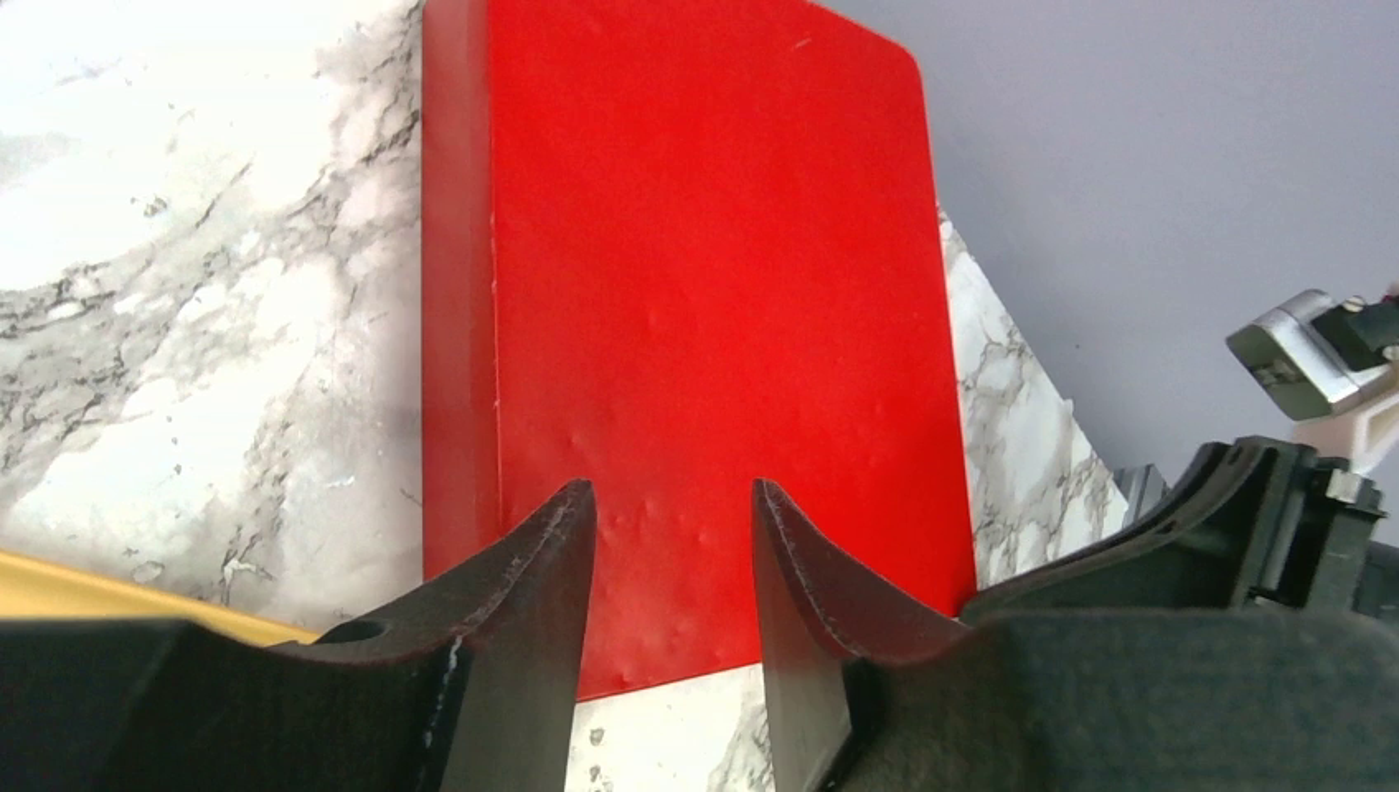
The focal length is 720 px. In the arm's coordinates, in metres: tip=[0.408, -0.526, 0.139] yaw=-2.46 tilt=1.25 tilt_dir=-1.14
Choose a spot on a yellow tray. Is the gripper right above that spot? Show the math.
Yellow tray: at (45, 589)
Going straight down, the gripper lands at: (474, 544)
Gap right in the picture ≈ -0.104 m
Gap up in the picture ≈ -0.017 m
Picture right, in the arm's axes = (cos(yaw), sin(yaw)) = (cos(-2.46), sin(-2.46)) = (-0.777, -0.630)
Picture up, in the arm's axes = (-sin(yaw), cos(yaw)) = (0.630, -0.777)
Move = gap right × picture right + gap up × picture up = -0.104 × (-0.777, -0.630) + (-0.017) × (0.630, -0.777) = (0.070, 0.079) m
New position = tip + move = (0.408, -0.526) + (0.070, 0.079) = (0.478, -0.447) m
Distance to move = √(0.070² + 0.079²) = 0.106 m
Lined up (within 0.02 m)? 0.106 ≥ 0.02, so no
